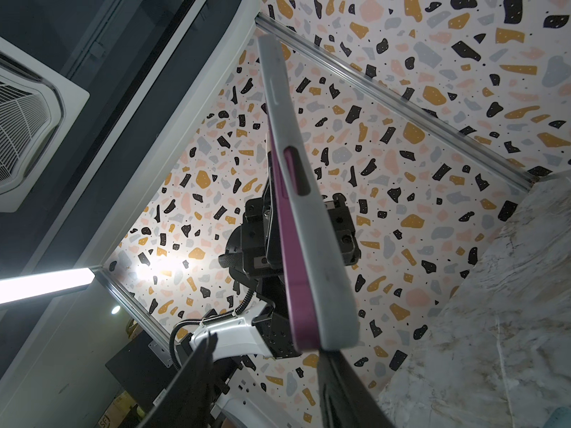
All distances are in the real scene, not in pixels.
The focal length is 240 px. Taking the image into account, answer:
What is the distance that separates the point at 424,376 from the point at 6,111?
2.131 meters

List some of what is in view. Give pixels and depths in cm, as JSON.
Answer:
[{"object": "grey phone case", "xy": [317, 240], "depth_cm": 8.1}]

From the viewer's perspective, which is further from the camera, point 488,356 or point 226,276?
point 226,276

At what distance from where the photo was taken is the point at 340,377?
0.072 m

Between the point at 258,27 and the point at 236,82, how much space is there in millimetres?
190

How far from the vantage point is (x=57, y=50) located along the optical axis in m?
1.575

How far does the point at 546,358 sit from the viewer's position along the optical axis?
1.286 feet

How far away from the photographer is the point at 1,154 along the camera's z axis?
127.5cm

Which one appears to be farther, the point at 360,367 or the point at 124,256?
the point at 124,256

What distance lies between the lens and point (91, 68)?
179.6cm

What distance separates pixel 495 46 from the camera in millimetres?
496

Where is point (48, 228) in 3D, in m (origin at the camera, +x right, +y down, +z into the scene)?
(-1.913, 0.109, 1.780)

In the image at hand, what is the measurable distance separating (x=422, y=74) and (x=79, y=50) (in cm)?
232.2

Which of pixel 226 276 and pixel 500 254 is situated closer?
pixel 500 254

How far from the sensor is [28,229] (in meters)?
1.783

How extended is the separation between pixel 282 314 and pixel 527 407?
385mm

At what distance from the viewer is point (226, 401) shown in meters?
0.414

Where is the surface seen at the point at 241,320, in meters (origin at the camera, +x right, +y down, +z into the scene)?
(-0.064, 0.143, 0.342)
